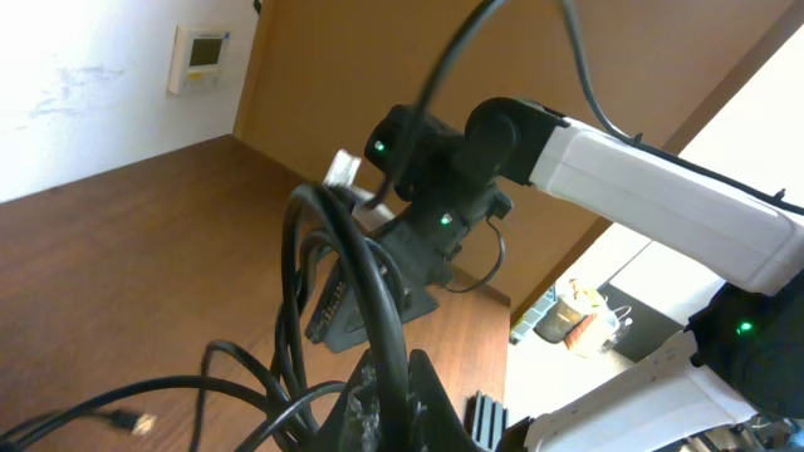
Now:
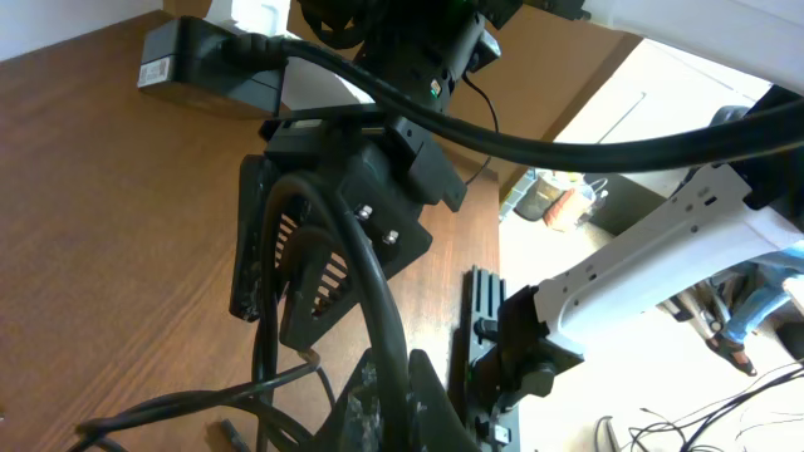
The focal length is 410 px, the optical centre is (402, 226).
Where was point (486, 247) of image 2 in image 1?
[493, 374]
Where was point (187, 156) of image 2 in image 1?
[230, 261]
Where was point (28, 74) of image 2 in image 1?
[119, 183]
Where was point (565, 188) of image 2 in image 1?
[587, 313]
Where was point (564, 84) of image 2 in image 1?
[573, 224]
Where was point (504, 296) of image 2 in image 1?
[505, 427]
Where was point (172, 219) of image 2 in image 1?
[207, 318]
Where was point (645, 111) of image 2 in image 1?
hidden
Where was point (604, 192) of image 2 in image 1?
[628, 320]
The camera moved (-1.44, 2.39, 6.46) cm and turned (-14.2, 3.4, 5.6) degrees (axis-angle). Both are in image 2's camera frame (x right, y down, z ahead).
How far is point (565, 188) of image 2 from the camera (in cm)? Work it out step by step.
Same point in image 1: (587, 313)
Lens distortion: small
Without the rotation = (587, 313) rotated by (14.2, -3.4, -5.6) degrees = (558, 193)
Shift in x = 558 - 565 = -7 px, too small to triangulate
Depth ~ 231.5 cm
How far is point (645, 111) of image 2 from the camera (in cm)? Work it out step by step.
Same point in image 1: hidden, so can't triangulate
Depth ~ 212.4 cm
